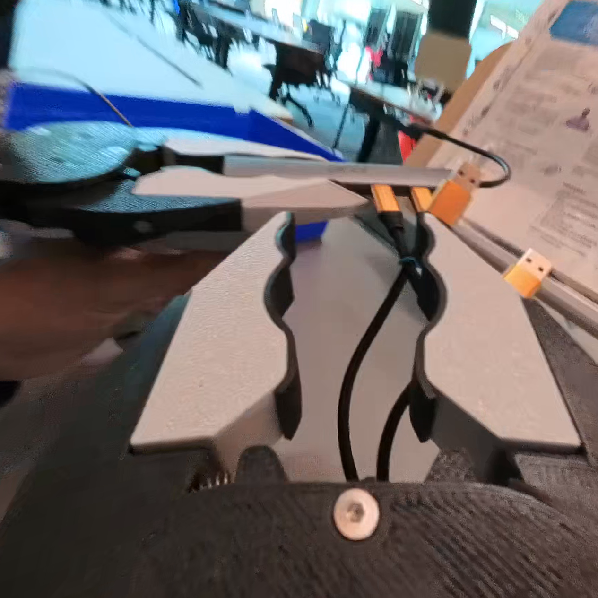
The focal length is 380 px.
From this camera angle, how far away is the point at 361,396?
0.305m

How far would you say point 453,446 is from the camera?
0.071 meters

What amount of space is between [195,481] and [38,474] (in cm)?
2.3

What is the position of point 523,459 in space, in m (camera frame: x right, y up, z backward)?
(0.036, -0.025, -0.059)

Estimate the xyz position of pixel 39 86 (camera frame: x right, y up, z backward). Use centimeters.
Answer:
(-23.9, 20.5, -37.9)

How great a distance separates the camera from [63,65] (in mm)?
730

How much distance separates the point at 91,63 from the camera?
790 mm

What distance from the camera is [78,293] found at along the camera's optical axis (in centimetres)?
17.7

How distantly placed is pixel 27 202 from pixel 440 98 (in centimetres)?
228.0

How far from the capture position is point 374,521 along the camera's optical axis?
53mm

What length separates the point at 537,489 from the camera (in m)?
0.055

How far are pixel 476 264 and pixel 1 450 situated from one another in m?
0.253

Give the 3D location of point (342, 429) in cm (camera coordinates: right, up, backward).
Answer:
(2.7, -6.9, -21.8)

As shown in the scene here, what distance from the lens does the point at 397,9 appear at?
7.832 ft

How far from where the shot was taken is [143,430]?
0.234ft
